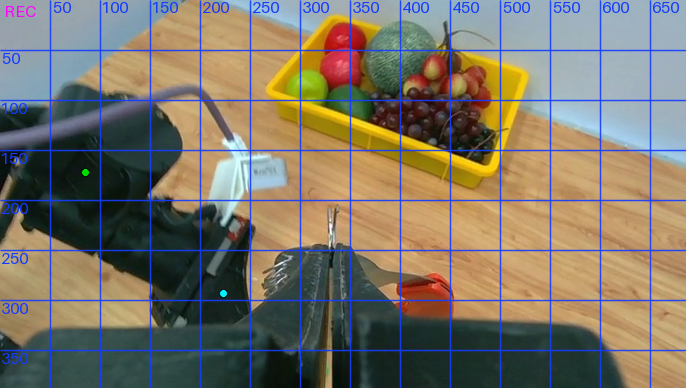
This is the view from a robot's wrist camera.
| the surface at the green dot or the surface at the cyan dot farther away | The surface at the cyan dot |
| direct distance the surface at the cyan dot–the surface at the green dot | 5.3 inches |
